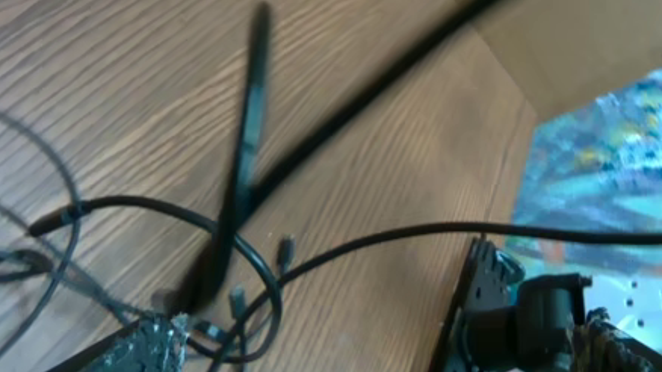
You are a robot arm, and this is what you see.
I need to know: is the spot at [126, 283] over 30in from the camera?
no
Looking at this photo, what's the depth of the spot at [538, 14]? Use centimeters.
In camera coordinates, the spot at [538, 14] has a depth of 81.0cm.
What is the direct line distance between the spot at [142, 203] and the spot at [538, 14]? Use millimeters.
A straight line from the spot at [142, 203] to the spot at [538, 14] would be 724mm long.
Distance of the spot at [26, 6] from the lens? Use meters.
The estimated depth of the spot at [26, 6] from the camera is 0.390m.
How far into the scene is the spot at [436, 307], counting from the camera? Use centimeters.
The distance between the lens and the spot at [436, 307] is 55.7cm.
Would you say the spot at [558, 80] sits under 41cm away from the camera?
no
